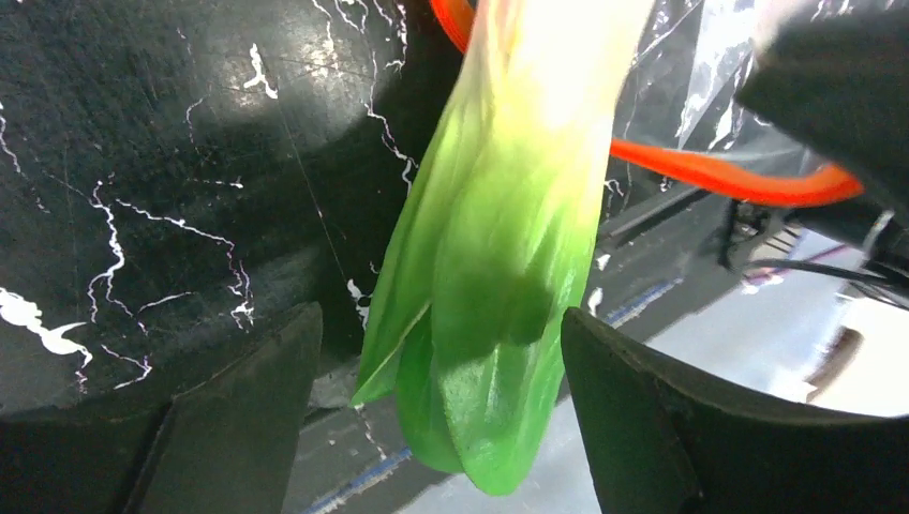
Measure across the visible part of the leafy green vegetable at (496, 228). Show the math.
Actual size ~ 6.4 cm
Edge pixels: (405, 206), (592, 252)
Size in the image = sqrt((592 - 405)**2 + (252 - 206)**2) = 193 px
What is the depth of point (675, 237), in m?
0.319
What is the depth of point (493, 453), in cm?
16.2
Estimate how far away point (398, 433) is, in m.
0.270
